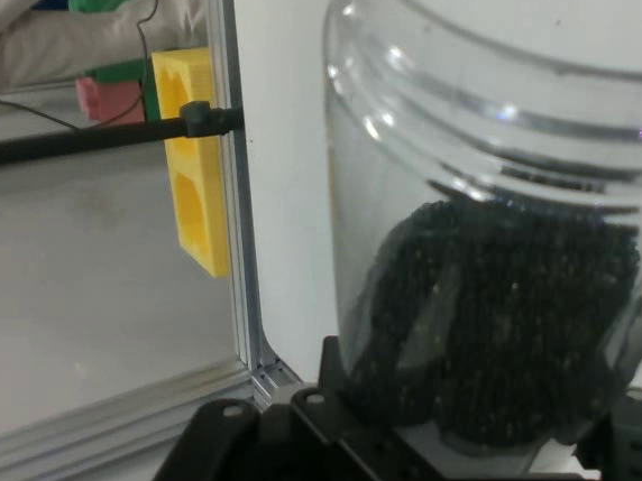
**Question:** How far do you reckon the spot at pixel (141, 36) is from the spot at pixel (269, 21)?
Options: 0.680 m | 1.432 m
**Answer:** 1.432 m

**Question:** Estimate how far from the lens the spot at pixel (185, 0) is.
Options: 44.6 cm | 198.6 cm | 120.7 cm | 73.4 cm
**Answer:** 198.6 cm

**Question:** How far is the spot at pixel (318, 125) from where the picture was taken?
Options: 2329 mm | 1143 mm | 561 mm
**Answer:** 561 mm

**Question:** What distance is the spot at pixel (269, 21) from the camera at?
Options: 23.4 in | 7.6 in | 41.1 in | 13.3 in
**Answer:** 23.4 in

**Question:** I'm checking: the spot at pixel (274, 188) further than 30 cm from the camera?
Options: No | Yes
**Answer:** Yes

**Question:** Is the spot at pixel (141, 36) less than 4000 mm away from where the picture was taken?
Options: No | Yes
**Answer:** Yes

